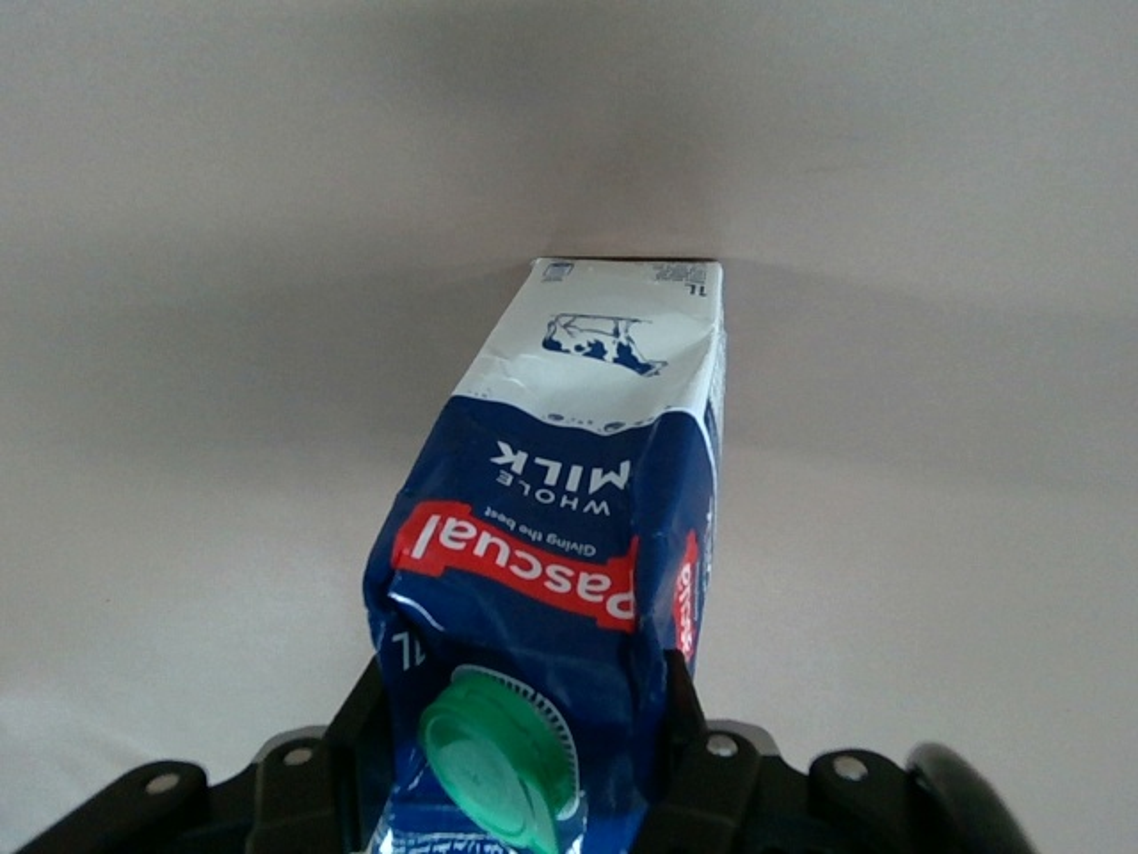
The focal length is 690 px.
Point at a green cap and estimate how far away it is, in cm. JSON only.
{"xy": [498, 757], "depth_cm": 12.2}
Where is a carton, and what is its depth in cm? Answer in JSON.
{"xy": [569, 481], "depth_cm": 15.6}
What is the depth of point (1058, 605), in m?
0.335
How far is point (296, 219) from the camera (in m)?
0.280
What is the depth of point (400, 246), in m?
0.280
